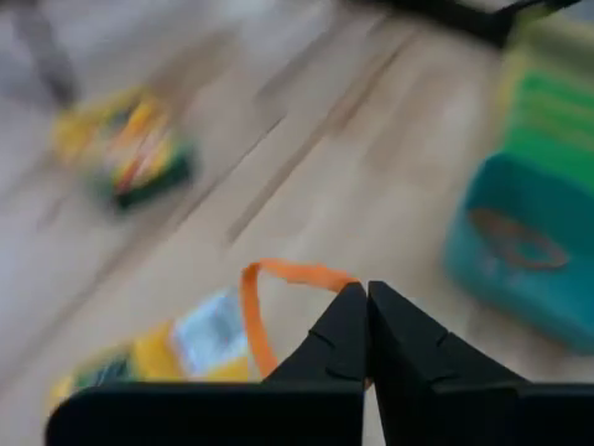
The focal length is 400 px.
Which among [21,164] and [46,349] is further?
[21,164]

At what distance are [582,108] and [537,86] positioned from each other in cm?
4.9

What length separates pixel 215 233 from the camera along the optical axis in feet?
1.010

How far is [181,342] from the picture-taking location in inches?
9.72

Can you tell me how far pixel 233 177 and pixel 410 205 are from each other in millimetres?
152

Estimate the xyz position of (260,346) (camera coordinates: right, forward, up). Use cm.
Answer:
(-2.3, 25.7, -7.8)

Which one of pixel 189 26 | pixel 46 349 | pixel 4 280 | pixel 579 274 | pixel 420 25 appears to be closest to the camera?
pixel 46 349

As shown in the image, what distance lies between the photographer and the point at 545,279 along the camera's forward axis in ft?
0.976

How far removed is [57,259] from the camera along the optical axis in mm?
285

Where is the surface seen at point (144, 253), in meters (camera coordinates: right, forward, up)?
(-0.107, 0.293, -0.022)

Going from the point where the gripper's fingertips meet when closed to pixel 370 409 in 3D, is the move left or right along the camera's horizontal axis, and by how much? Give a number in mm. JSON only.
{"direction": "right", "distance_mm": 26}

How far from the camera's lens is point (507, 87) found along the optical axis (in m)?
0.409

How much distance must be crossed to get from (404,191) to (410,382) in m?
0.298

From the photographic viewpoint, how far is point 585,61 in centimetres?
45.1

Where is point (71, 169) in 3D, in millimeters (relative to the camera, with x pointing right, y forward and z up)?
(-180, 336, 43)

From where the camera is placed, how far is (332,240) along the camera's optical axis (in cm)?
31.1

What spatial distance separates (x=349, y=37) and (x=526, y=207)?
1.019ft

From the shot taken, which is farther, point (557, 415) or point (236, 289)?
point (236, 289)

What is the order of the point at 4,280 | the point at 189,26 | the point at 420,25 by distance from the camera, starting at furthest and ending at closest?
the point at 420,25
the point at 189,26
the point at 4,280

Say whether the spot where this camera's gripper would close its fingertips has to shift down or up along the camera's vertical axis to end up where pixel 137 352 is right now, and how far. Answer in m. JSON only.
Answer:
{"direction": "down", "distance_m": 0.056}

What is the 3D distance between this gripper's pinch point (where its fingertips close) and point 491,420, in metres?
0.068

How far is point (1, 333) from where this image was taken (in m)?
0.253

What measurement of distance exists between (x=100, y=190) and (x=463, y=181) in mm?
302

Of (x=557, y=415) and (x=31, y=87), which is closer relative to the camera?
(x=557, y=415)

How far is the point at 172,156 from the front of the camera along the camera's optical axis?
1.037ft

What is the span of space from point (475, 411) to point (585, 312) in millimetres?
311

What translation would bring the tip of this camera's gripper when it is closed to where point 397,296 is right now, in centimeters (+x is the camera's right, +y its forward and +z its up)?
(0.5, -1.5, 0.3)
